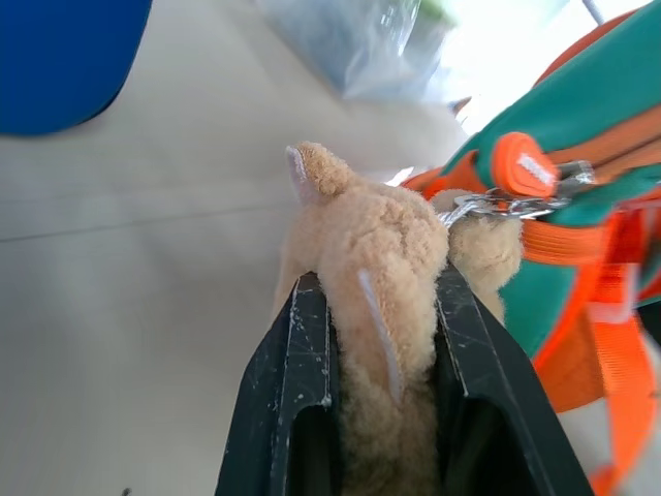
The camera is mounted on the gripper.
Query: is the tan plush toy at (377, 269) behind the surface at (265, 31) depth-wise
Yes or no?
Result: No
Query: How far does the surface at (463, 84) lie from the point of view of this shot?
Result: About 23.8 inches
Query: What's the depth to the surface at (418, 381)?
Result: About 2.4 inches
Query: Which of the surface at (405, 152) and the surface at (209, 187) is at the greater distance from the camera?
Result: The surface at (405, 152)
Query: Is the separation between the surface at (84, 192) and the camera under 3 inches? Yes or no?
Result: No
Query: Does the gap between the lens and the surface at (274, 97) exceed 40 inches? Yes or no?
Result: No
